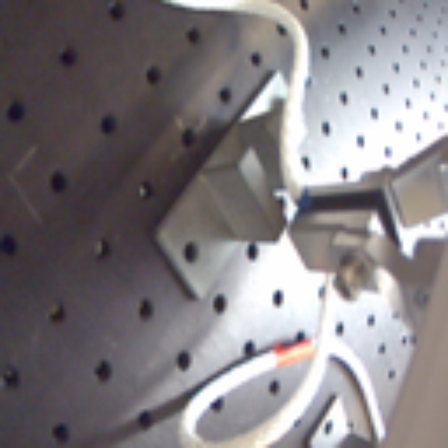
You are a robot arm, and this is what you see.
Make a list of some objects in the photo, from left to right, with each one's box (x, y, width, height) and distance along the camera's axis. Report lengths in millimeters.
1. gray metal bracket: [158, 74, 129, 224]; 147 mm
2. small metal plate: [308, 396, 42, 52]; 206 mm
3. white cable: [329, 340, 56, 101]; 201 mm

